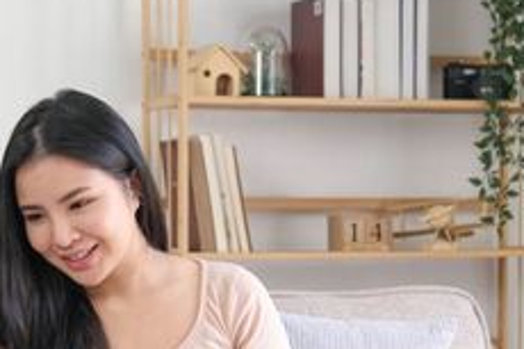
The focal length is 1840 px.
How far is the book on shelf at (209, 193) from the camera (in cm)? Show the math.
Edge pixels: (205, 134), (210, 252)
True size ≈ 25.8 cm
Apparent size = √((210 - 205)² + (252 - 134)²) = 118 px
Depth = focal length × true size / apparent size = 1840 × 25.8 / 118 = 402.3 cm
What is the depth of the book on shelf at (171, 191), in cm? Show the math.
Edge pixels: (190, 138), (196, 251)
True size ≈ 25.0 cm
Apparent size = √((196 - 190)² + (251 - 138)²) = 113 px
Depth = focal length × true size / apparent size = 1840 × 25.0 / 113 = 407.1 cm
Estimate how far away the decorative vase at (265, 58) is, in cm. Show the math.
Edge pixels: (268, 27), (268, 96)
True size ≈ 15.5 cm
Apparent size = 96 - 27 = 69 px
Depth = focal length × true size / apparent size = 1840 × 15.5 / 69 = 413.3 cm
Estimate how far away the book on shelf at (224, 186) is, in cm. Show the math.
Edge pixels: (216, 134), (233, 252)
True size ≈ 26.0 cm
Apparent size = √((233 - 216)² + (252 - 134)²) = 119 px
Depth = focal length × true size / apparent size = 1840 × 26.0 / 119 = 402.0 cm
